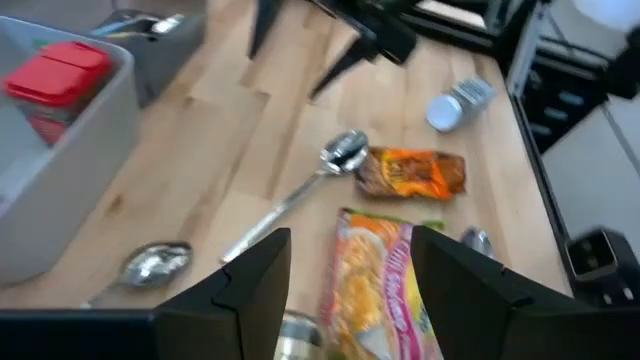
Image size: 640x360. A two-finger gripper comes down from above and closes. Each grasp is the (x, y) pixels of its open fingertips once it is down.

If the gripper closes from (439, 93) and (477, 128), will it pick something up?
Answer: Yes

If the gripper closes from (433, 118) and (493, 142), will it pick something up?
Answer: No

